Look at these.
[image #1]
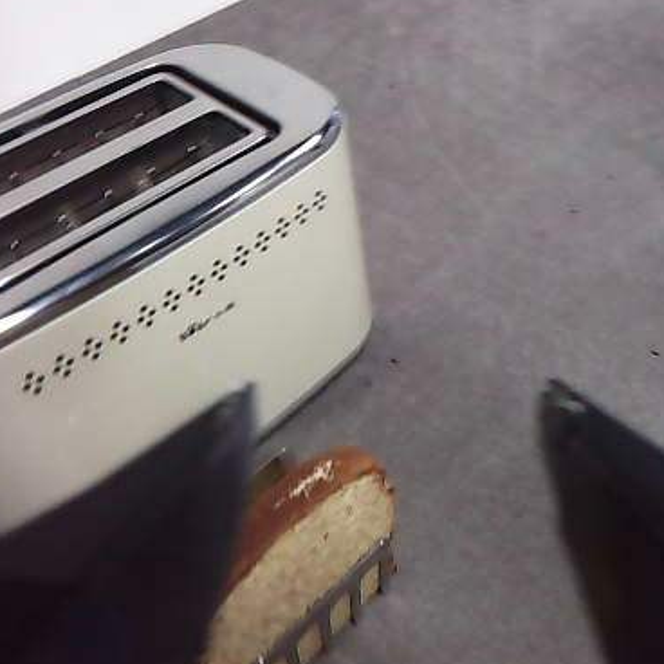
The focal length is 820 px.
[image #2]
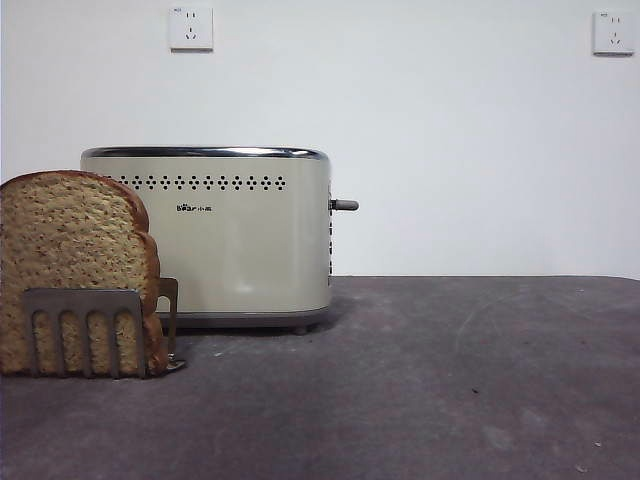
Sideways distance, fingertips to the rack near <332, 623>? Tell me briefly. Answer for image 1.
Estimate: 32mm to the left.
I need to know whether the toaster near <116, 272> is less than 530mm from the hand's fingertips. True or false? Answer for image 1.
true
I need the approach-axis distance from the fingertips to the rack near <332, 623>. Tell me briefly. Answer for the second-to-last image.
Approximately 189mm.
